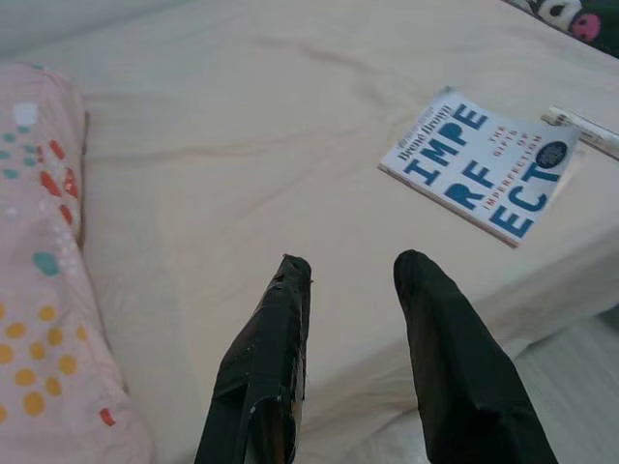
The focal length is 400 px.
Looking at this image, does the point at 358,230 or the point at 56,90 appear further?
the point at 56,90

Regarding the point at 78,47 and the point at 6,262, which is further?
the point at 78,47

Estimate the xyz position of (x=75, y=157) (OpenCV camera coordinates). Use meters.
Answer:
(-0.313, -0.099, 0.516)

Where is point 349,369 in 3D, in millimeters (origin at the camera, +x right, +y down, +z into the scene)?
(34, 134, 387)

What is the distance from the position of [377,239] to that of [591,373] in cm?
60.6

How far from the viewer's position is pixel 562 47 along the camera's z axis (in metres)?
0.608

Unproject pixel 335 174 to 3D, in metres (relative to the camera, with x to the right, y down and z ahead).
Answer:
(0.027, -0.076, 0.517)

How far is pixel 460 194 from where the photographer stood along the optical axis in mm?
464

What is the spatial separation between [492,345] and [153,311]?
42.5 centimetres

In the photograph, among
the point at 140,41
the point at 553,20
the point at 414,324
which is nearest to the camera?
the point at 414,324

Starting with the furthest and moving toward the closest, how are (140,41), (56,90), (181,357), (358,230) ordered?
(140,41)
(56,90)
(358,230)
(181,357)

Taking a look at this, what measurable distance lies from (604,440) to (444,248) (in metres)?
0.549

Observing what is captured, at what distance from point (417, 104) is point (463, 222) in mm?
214

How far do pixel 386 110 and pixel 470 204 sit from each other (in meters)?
0.203

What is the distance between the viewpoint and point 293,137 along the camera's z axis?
567 millimetres

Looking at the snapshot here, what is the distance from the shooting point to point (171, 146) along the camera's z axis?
23.11 inches

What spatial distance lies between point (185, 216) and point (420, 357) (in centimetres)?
46.7

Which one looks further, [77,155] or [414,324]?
[77,155]

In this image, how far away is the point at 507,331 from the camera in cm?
46.3

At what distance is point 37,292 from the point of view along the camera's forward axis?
13.69 inches

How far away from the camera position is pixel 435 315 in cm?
7.7

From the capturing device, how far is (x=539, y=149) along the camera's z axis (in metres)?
0.462

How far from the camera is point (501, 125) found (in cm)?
49.3
